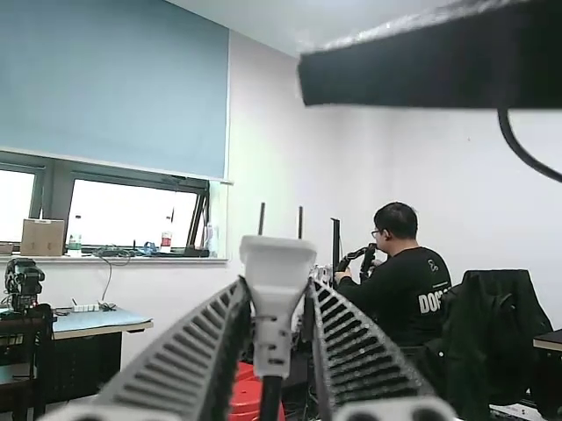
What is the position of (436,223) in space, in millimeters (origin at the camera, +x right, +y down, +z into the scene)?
(957, 71, 2446)

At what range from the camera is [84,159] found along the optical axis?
72.33 inches

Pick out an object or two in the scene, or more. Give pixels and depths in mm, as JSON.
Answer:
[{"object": "white two-prong plug", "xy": [277, 262], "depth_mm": 120}]

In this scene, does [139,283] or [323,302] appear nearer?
[323,302]

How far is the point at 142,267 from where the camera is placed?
2.075 metres

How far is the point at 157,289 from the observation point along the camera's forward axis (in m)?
2.126

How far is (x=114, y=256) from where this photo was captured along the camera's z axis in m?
2.010

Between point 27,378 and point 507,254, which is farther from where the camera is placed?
point 507,254

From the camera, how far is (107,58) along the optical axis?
1901mm

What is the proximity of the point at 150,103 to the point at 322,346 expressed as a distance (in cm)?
212.9

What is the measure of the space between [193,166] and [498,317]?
1.595 metres

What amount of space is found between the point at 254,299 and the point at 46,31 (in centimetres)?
208.8

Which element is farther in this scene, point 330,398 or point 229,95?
point 229,95

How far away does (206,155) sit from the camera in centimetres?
223.1

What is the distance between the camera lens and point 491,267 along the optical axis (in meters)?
2.170

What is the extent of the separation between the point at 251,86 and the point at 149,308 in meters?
1.436

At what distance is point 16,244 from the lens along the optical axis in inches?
70.54

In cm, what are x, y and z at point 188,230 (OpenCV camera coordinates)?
(-53.8, 10.7, 229.0)
